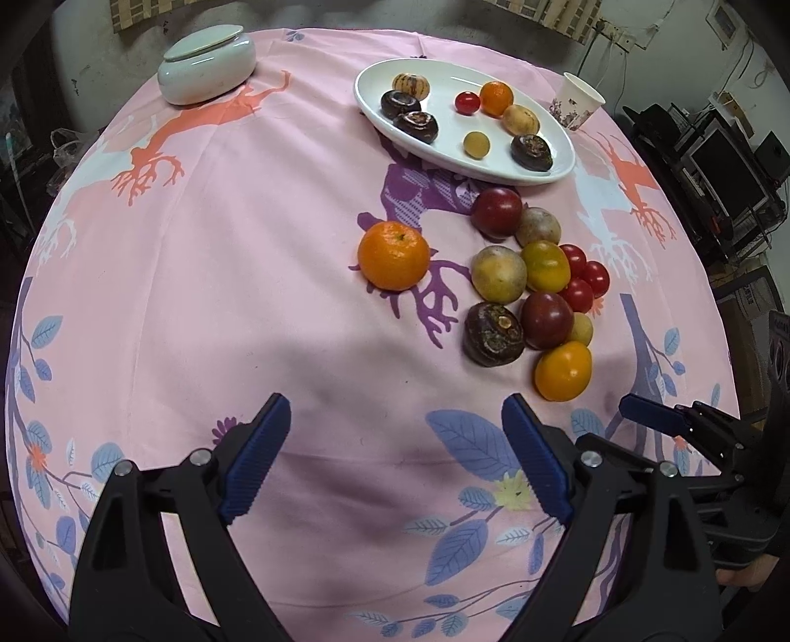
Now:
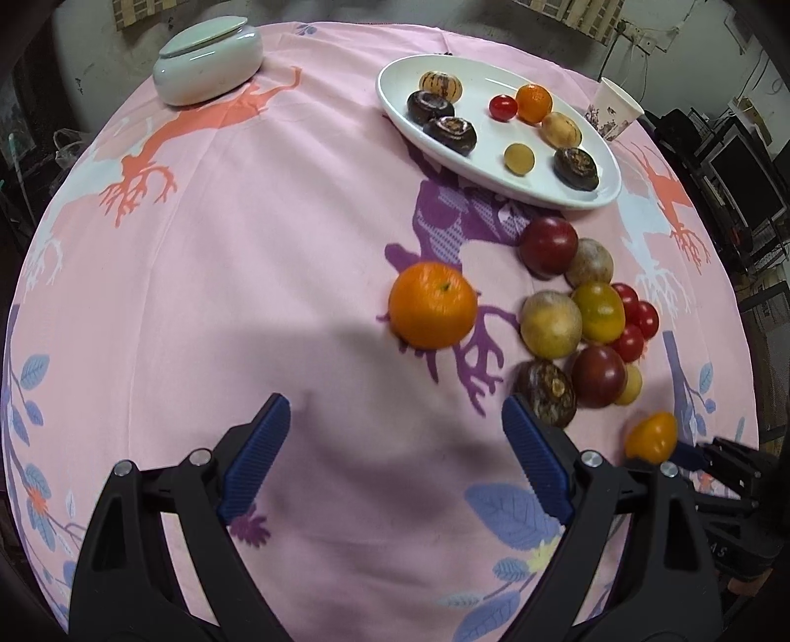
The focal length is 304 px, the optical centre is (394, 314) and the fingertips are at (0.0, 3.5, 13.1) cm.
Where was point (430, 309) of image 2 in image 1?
[388, 253]
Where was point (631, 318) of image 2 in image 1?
[580, 274]
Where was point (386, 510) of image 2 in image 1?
[356, 428]
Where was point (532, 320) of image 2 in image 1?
[479, 268]
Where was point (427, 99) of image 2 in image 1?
[397, 97]
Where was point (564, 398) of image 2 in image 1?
[511, 331]
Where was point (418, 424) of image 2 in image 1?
[383, 353]
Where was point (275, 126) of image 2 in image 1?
[267, 122]
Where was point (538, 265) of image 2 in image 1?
[489, 228]
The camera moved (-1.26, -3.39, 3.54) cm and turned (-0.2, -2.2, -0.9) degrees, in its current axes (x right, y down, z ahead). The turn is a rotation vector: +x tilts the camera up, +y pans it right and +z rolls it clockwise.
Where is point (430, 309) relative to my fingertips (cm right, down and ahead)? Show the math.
Same point in image 1: (388, 253)
Lens distortion: small
Corrected for the turn = (388, 253) rotated by (0.2, 2.2, 0.9) degrees = (401, 252)
Disparity in y = 252 − 309 = -57 px
Pixels from centre = 252 − 314 = -62 px
Depth = (focal length × move down − pixels from centre × move ahead) / disparity = (304 × (-3.39) − (-62) × 3.54) / (-57) = (-1030.56 − (-219.48)) / (-57) = -811.08 / (-57) = 14.2 cm
Right of the camera = (x − centre x) × depth / focal length = (430 − 394) × 14.2 / 304 = 1.7 cm
Down from the camera = (y − centre y) × depth / focal length = (309 − 314) × 14.2 / 304 = -0.2 cm
Offset = (right, down, depth) − fingertips = (1.7, -0.2, 14.2) − (0.0, 3.5, 13.1) = (1.7, -3.7, 1.1) cm
Between the fingers? no
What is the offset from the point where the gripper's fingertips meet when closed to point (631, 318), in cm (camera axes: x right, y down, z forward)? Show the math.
Same point in image 1: (580, 274)
Lens distortion: too large to triangulate
Depth ≈ 17.4 cm
Right of the camera ≈ 17.4 cm
Down from the camera ≈ 0.3 cm
Offset = (right, down, depth) − fingertips = (17.4, 0.3, 17.4) − (0.0, 3.5, 13.1) = (17.4, -3.2, 4.3) cm
Between the fingers? no
